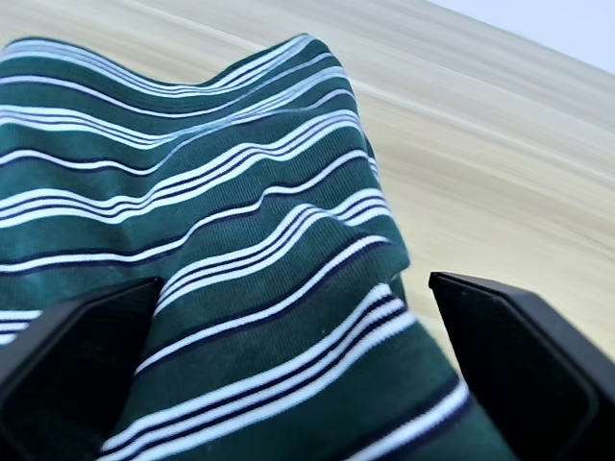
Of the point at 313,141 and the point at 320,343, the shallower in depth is the point at 320,343.
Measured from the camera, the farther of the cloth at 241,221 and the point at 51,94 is the point at 51,94.
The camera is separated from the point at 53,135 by twelve centimetres.
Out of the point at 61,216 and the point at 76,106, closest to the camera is the point at 61,216.
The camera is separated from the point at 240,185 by twelve centimetres.
